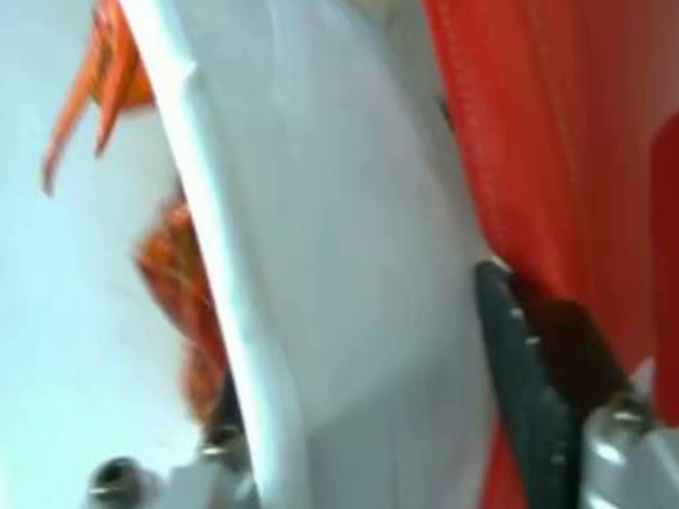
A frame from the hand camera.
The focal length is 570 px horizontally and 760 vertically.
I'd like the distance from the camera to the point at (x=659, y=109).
165 mm.
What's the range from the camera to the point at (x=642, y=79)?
158 mm.
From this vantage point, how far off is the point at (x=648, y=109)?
161 mm.
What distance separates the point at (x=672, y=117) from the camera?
170 mm.
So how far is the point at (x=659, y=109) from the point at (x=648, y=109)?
7 mm.
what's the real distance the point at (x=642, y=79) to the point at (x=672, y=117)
21 mm.
